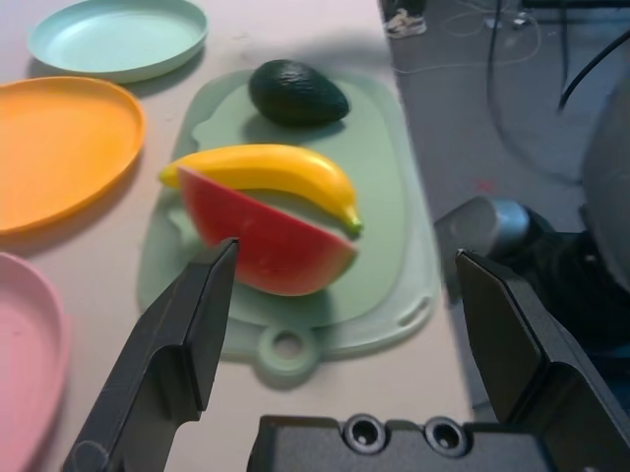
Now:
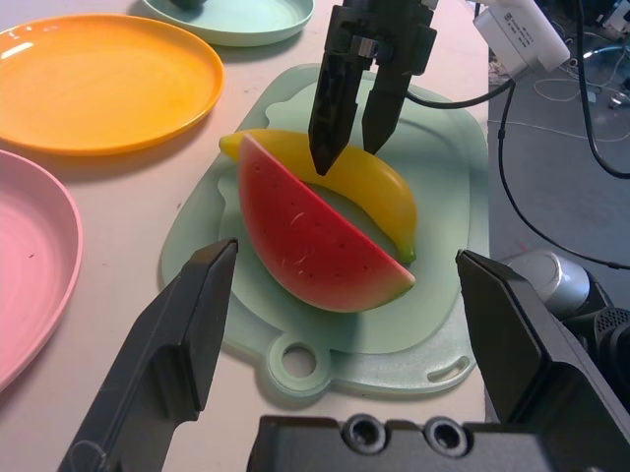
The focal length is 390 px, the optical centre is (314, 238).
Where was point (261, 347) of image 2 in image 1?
[251, 345]
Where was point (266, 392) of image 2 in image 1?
[264, 380]
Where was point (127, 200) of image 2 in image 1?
[90, 255]
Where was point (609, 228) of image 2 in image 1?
[544, 140]
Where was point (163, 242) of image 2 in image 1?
[136, 282]
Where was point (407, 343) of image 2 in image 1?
[374, 301]
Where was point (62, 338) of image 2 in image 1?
[72, 395]
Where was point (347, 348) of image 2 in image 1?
[325, 322]
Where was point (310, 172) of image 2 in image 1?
[250, 180]
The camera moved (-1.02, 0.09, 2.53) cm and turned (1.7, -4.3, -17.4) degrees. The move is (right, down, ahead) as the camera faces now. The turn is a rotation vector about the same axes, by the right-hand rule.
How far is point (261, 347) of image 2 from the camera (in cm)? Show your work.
Match in image 1: (251, 345)
Lens distortion: small
With the camera's turn undone = (251, 345) rotated by (-1.7, 4.3, 17.4) degrees = (249, 337)
Shift in x = 249 - 261 = -12 px
Pixels from centre = 249 - 314 = -65 px
Depth = (focal length * move right - pixels from centre * move ahead) / shift = (390 * (-1.02) - (-65) * 2.53) / (-12) = (-397.8 - (-164.45)) / (-12) = -233.35 / (-12) = 19.4 cm
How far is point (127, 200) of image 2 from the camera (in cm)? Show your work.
Match in image 1: (90, 255)
Lens distortion: small
With the camera's turn undone = (90, 255) rotated by (-1.7, 4.3, 17.4) degrees = (130, 205)
Shift in y = 205 - 200 = 5 px, too small to triangulate
Depth by eye ≈ 25.4 cm
